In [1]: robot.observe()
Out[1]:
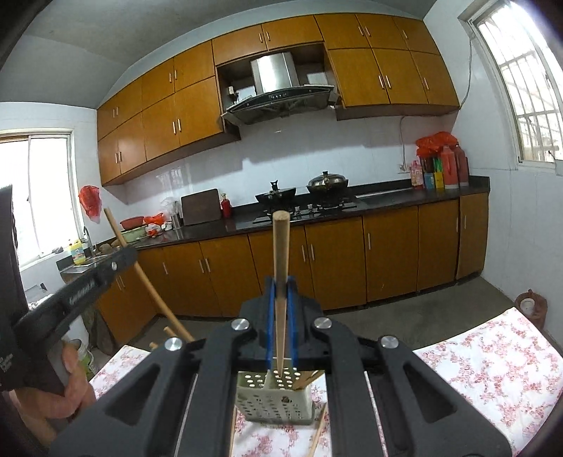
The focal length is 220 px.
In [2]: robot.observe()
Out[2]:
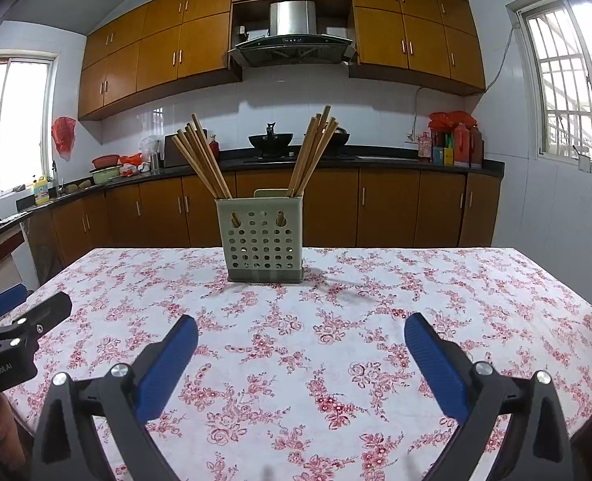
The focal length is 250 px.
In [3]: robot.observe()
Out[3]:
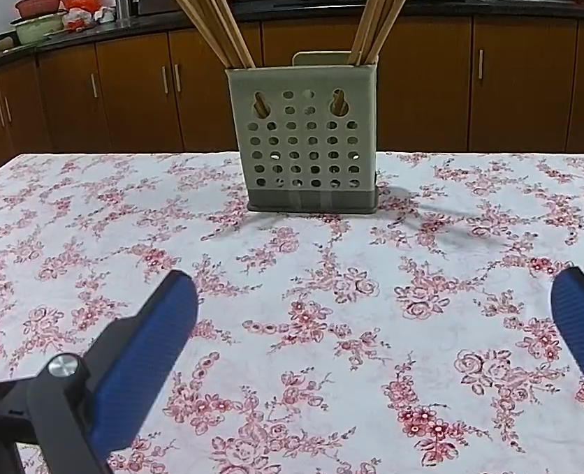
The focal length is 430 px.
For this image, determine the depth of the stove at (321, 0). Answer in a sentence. The camera is separated from the stove at (321, 0) by 4.6 ft.
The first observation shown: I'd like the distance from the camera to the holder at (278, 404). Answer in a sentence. The holder at (278, 404) appears at a camera distance of 0.8 ft.
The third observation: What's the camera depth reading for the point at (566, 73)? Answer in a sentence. The camera's distance to the point at (566, 73) comes out to 4.0 ft.
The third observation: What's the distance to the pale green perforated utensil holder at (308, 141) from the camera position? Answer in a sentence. The photo places the pale green perforated utensil holder at (308, 141) at a depth of 1.2 ft.
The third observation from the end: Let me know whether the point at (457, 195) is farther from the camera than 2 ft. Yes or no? Yes
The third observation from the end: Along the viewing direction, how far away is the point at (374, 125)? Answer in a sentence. The camera sees the point at (374, 125) at a depth of 5.3 ft.
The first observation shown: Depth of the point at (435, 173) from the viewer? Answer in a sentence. Looking through the camera, the point at (435, 173) is about 4.7 ft away.
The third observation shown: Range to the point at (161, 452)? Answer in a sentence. From where the picture was taken, the point at (161, 452) is about 0.7 ft away.
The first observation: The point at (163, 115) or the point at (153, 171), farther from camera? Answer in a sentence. From the camera's viewpoint, the farther of the point at (163, 115) and the point at (153, 171) is the point at (153, 171).
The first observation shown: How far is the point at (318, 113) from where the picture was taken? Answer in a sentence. From where the picture was taken, the point at (318, 113) is about 5.5 ft away.
